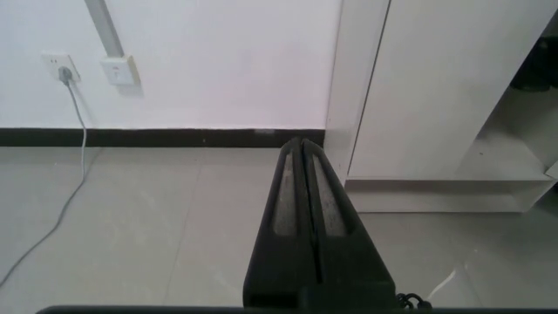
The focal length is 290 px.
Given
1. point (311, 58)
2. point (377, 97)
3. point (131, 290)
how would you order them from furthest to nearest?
1. point (311, 58)
2. point (131, 290)
3. point (377, 97)

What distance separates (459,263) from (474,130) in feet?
1.094

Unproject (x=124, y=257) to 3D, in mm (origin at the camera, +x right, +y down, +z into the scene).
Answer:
(-361, 232, 663)

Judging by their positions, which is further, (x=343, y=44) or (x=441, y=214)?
(x=441, y=214)

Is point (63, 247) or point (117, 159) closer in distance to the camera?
point (63, 247)

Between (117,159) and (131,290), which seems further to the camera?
(117,159)

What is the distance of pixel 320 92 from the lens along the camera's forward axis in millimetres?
801

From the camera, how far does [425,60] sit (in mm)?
461

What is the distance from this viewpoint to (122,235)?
70.1 cm

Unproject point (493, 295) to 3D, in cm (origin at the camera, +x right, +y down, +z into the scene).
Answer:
(49.0, 30.4, 61.9)

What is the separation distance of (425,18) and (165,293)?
28.06 inches

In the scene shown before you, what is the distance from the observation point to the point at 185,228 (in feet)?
2.352

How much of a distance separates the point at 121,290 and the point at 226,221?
10.82 inches

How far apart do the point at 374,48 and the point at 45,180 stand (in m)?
0.937

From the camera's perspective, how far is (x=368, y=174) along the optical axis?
2.128ft

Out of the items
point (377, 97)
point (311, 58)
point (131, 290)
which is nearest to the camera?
point (377, 97)

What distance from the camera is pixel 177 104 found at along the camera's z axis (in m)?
0.815

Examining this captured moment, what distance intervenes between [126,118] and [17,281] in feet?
1.554

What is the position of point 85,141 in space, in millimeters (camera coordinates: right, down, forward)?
(-600, -59, 875)

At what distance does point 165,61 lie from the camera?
0.732m

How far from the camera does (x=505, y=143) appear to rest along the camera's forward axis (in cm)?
74.1

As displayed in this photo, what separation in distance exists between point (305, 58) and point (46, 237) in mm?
799

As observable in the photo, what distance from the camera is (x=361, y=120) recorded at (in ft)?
1.771
